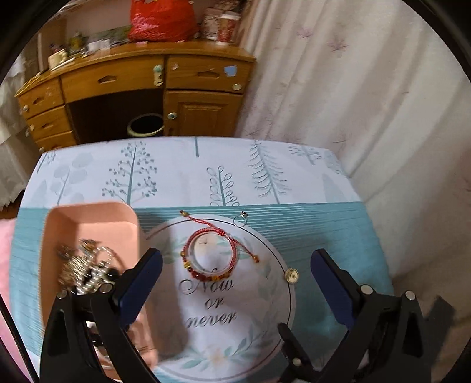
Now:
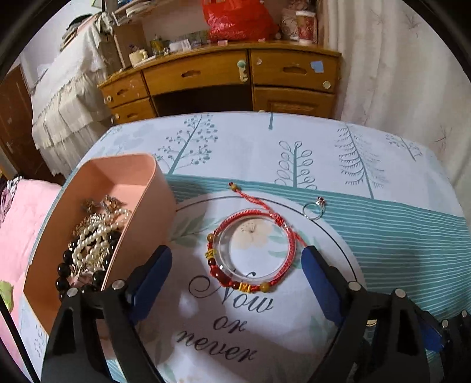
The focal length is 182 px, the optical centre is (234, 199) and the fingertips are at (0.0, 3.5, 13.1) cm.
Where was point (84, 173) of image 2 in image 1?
[51, 222]
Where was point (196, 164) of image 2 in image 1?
[147, 196]
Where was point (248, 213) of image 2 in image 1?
[200, 232]
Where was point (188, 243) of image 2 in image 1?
[167, 261]
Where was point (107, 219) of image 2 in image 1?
[90, 260]
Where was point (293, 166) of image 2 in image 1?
[220, 189]
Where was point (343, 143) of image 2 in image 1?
[254, 162]
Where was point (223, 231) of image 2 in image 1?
[188, 247]
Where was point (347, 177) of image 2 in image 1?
[259, 192]
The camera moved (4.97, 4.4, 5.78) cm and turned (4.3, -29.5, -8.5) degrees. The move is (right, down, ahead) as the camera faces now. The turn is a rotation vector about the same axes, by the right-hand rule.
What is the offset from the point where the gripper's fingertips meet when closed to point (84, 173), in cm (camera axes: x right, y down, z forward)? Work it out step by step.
In image 1: (51, 222)
Lens distortion: too large to triangulate
Estimated depth ≈ 15.5 cm
Right of the camera ≈ -17.4 cm
Down from the camera ≈ -3.1 cm
Offset = (right, down, depth) - fingertips = (-17.4, -3.1, 15.5) - (0.0, 3.5, 13.1) = (-17.4, -6.6, 2.4) cm
Between the fingers? no
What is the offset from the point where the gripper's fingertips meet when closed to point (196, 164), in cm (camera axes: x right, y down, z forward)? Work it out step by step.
In image 1: (147, 196)
Lens distortion: too large to triangulate
Estimated depth ≈ 18.9 cm
Right of the camera ≈ -4.1 cm
Down from the camera ≈ -3.8 cm
Offset = (right, down, depth) - fingertips = (-4.1, -3.8, 18.9) - (0.0, 3.5, 13.1) = (-4.1, -7.3, 5.8) cm
Between the fingers? no
